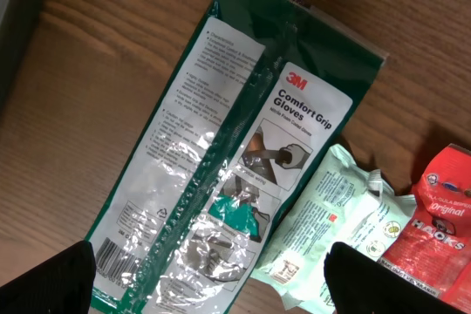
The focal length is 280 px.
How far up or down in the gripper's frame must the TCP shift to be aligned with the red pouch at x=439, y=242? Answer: Down 2.9 in.
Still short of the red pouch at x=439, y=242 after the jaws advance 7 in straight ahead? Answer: No.
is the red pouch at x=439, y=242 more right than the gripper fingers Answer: Yes.
